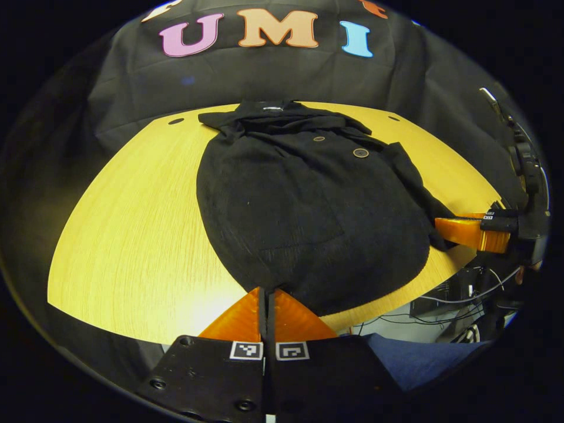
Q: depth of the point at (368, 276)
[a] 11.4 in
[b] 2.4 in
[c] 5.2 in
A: [c] 5.2 in
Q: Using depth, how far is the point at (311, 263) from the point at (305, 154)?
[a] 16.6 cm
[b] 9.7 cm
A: [a] 16.6 cm
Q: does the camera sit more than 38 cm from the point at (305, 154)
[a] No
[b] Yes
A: [a] No
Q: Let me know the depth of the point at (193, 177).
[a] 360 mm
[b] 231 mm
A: [b] 231 mm
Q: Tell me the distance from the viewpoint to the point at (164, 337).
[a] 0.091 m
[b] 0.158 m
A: [a] 0.091 m
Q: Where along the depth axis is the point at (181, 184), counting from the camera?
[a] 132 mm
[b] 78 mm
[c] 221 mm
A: [c] 221 mm
